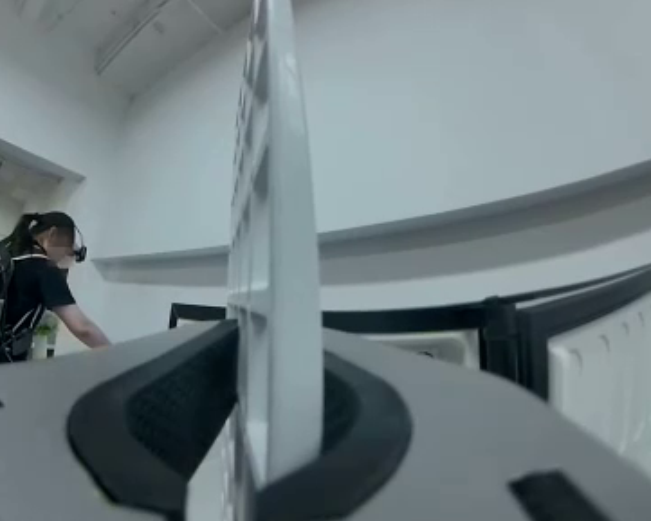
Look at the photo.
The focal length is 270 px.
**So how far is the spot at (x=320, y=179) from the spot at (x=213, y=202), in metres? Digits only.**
0.531

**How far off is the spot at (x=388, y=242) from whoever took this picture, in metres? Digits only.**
0.927

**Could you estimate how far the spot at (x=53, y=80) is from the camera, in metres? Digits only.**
1.151

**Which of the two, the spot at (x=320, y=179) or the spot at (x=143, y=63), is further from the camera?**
spot at (x=143, y=63)

